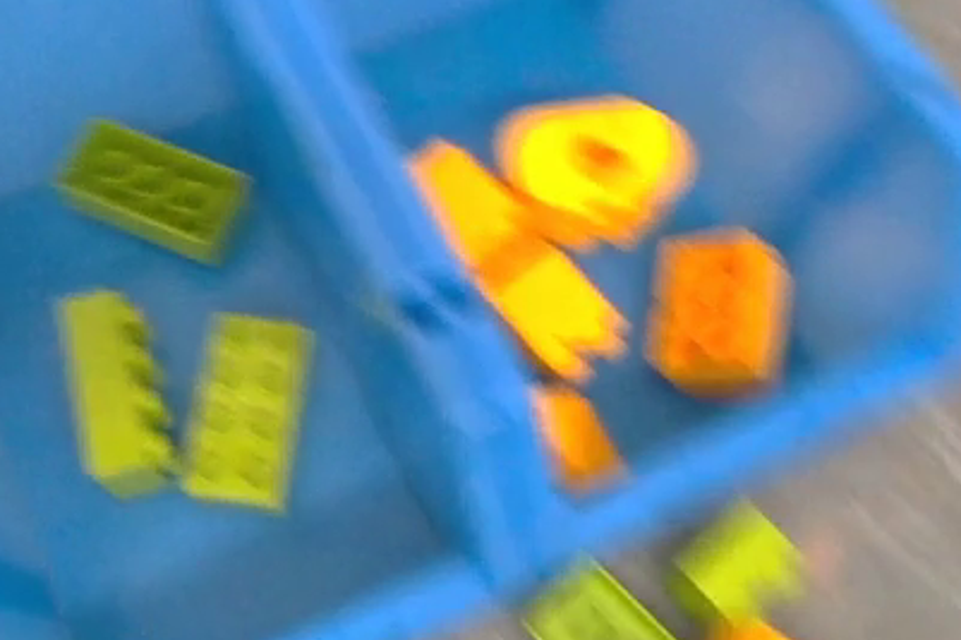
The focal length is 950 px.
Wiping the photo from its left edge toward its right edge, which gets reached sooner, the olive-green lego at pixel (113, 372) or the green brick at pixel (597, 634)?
the olive-green lego
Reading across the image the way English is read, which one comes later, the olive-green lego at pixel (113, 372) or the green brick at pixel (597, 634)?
the green brick
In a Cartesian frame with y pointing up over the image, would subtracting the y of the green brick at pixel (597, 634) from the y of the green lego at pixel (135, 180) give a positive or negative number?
positive
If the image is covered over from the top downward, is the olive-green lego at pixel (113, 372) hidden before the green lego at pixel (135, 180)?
no
